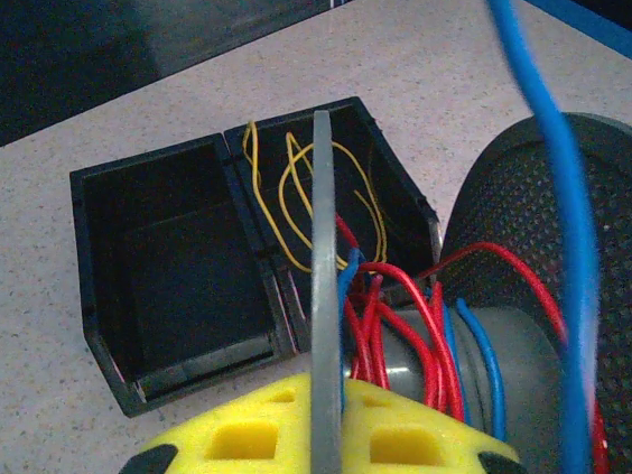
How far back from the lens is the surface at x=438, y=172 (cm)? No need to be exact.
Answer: 43 centimetres
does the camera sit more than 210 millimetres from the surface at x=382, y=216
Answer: yes
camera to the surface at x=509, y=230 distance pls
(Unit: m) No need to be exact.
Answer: 0.14 metres
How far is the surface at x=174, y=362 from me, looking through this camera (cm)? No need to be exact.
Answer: 29 centimetres
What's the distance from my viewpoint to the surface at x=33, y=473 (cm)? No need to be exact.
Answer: 29 centimetres
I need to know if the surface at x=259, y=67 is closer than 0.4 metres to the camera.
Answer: no
